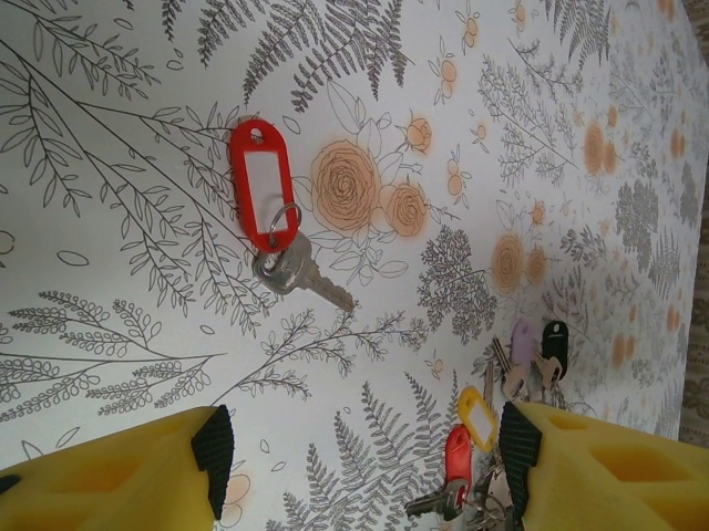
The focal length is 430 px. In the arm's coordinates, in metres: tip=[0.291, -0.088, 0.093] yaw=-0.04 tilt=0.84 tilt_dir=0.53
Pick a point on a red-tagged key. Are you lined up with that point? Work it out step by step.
Red-tagged key: pixel (266, 188)
Spot straight below the gripper: (210, 358)
Gap right in the image ≈ 0.022 m
Gap up in the image ≈ 0.061 m
Image right, in the arm's axes = (cos(yaw), sin(yaw)) = (cos(-0.04), sin(-0.04)) = (0.999, -0.040)
Image up, in the arm's axes = (-sin(yaw), cos(yaw)) = (0.040, 0.999)
Move = gap right * image right + gap up * image up = 0.022 * (0.999, -0.040) + 0.061 * (0.040, 0.999) = (0.024, 0.060) m
Goal = tip + move = (0.291, -0.088) + (0.024, 0.060) = (0.315, -0.028) m
Length of the move = sqrt(0.024^2 + 0.060^2) = 0.065 m
Lined up (within 0.02 m)? 0.065 >= 0.02, so no
